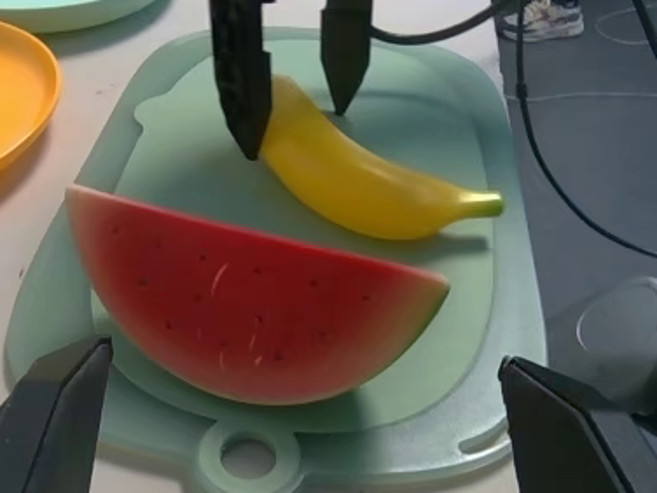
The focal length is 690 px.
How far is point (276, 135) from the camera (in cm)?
32.3
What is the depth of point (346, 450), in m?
0.230
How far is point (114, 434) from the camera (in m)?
0.238
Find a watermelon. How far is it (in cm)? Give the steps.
Position in the image: (248, 298)
Edges: (88, 276), (402, 352)
Size in the image = sqrt((402 - 88)^2 + (352 - 276)^2) = 323 px
Actual size ≈ 10.8 cm
Depth = focal length * actual size / size in the image = 690 * 10.8 / 323 = 23.1 cm
